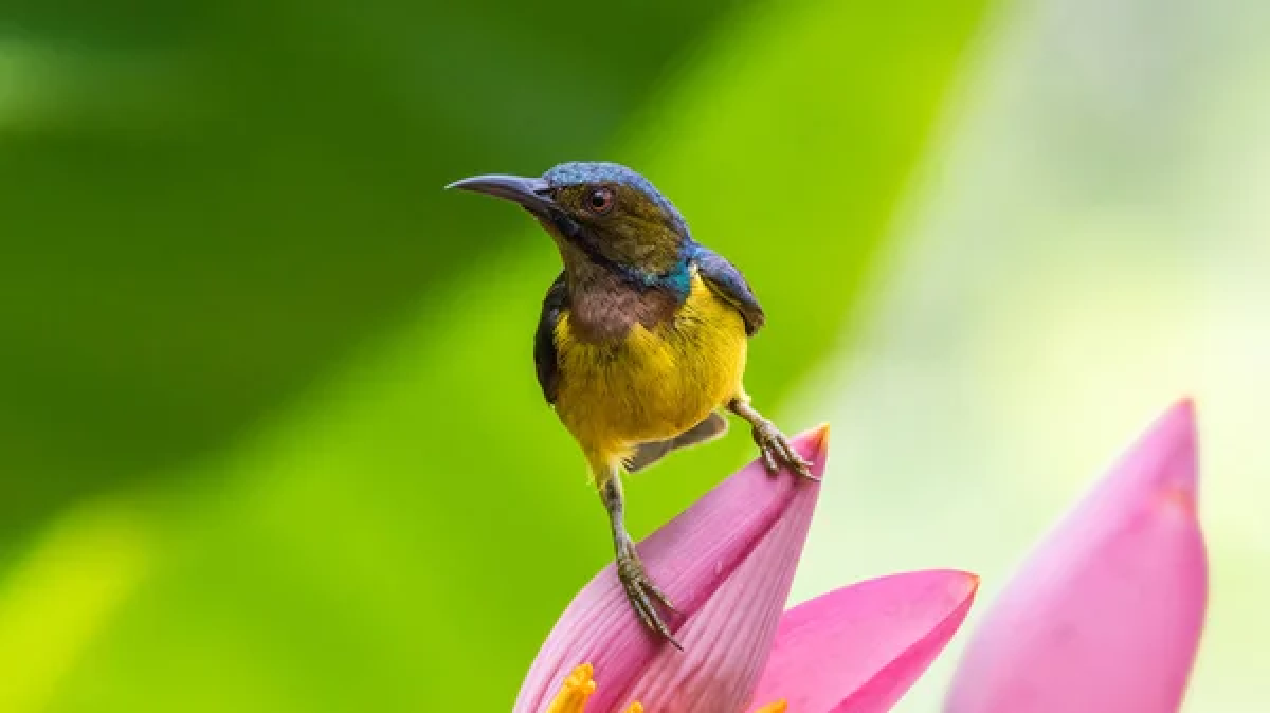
Can you measure the surface at x=693, y=295 to the bird at pixel x=638, y=339 (m)?

Approximately 0.014 m

What's the length of the vector from the surface at x=608, y=326 to the surface at x=1127, y=534 (m)?

Approximately 0.087 m

Distance of the bird at pixel x=638, y=339 from the lens (m)?

Approximately 0.304 m

What is the depth value of the surface at x=542, y=191 (m)?

Approximately 0.298 m

The surface at x=608, y=326 is how far from the camera (m)?

Approximately 0.304 m

camera to the surface at x=1127, y=534 distance pls
[m]

Approximately 0.285 m

